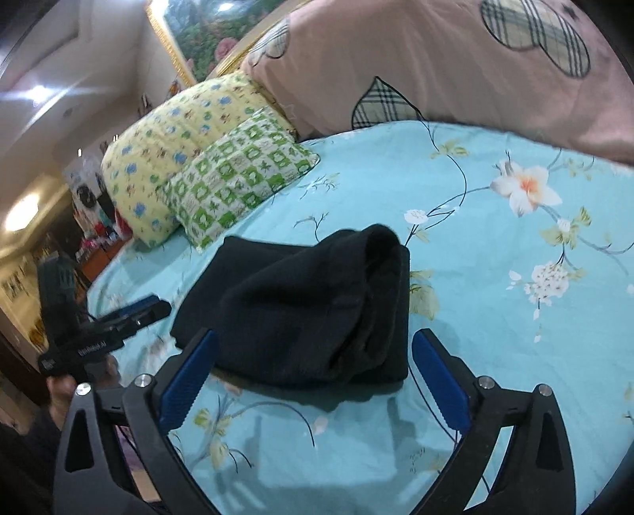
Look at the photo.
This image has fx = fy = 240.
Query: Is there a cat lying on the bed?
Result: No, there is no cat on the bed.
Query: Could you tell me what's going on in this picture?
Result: A gripper with two dark jaws is held over a bed where a folded piece of black fabric lies, with pillows behind it and another gripper off to the left.
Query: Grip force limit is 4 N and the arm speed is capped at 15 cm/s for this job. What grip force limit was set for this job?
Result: 4 N
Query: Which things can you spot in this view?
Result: Bed, pillows, folded cloth, grippers, framed picture, lights
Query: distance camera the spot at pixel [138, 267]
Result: 51 cm
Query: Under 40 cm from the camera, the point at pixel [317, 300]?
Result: yep
